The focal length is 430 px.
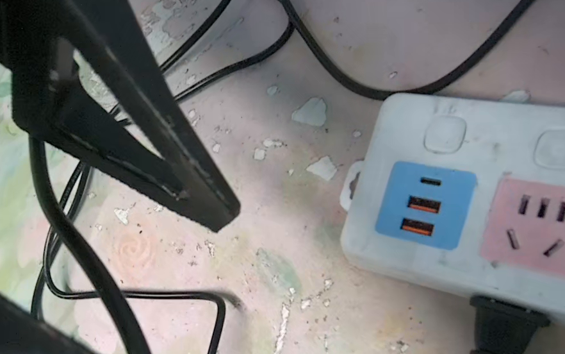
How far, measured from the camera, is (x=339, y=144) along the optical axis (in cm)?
26.9

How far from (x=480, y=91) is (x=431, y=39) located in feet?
0.131

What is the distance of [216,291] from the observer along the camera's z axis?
25.6 centimetres

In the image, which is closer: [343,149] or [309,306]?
[309,306]

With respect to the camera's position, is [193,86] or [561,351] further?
[193,86]

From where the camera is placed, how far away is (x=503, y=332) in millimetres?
197

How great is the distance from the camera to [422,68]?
0.273 metres

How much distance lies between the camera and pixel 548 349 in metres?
0.209

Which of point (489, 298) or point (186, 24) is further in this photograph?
point (186, 24)

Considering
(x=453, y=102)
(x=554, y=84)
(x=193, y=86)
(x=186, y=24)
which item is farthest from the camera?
(x=186, y=24)

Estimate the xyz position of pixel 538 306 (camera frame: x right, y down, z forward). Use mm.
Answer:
(98, 49, 192)

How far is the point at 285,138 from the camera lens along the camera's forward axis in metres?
0.280

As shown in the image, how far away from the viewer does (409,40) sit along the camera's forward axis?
0.281 meters

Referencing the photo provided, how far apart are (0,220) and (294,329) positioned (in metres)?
0.266

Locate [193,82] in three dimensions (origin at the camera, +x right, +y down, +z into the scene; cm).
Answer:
(-6.5, -6.2, 31.6)

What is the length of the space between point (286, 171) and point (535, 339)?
142 mm

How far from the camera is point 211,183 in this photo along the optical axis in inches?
4.73

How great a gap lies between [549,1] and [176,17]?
0.225 m

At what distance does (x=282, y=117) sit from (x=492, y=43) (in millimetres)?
111

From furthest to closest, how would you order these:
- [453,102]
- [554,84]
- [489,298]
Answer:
[554,84]
[453,102]
[489,298]

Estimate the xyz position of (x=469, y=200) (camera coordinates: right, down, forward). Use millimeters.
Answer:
(77, 12, 211)

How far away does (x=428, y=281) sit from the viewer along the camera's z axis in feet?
0.680
